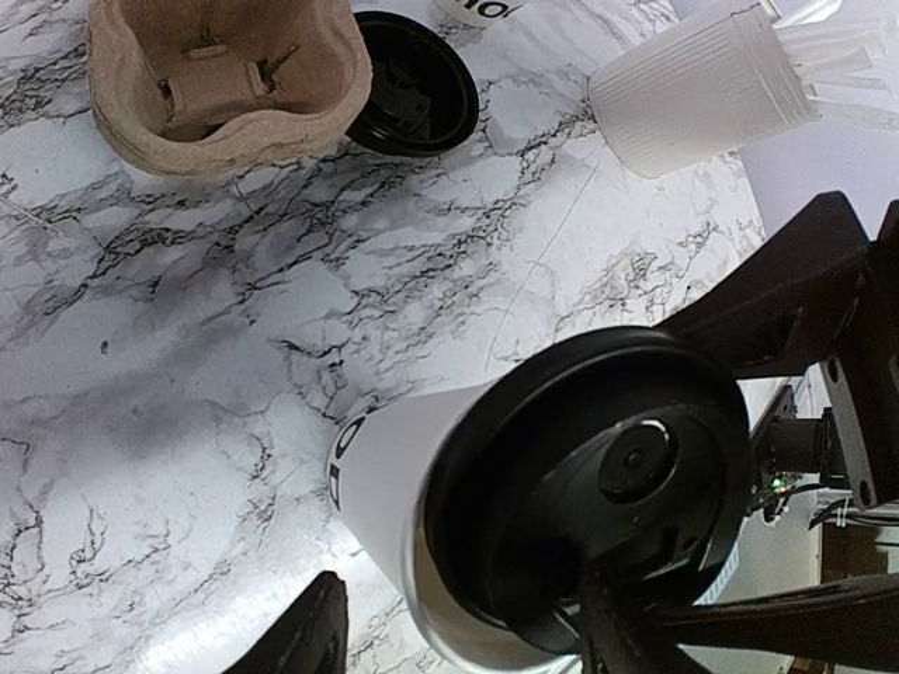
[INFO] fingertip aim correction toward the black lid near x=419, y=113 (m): left by 0.022, up by 0.103
